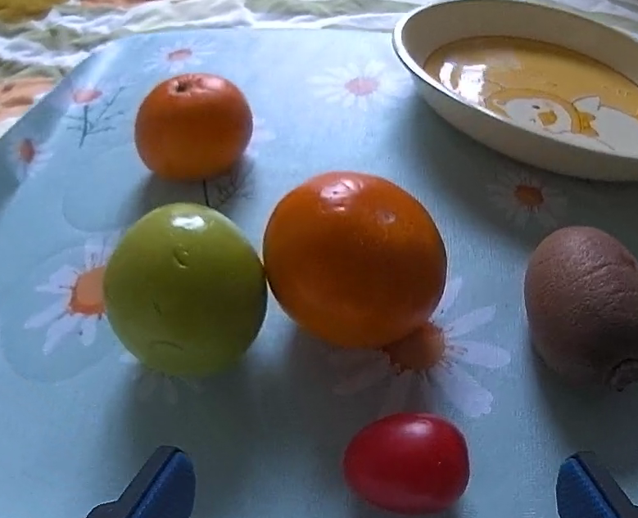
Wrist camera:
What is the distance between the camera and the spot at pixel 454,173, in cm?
23.5 centimeters
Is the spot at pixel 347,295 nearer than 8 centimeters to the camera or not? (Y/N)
N
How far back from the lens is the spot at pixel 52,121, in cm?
28.9 centimeters
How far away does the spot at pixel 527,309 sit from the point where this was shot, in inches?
6.5 inches
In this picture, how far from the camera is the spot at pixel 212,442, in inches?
6.0 inches
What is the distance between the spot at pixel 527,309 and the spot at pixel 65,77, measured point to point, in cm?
32.4 centimeters
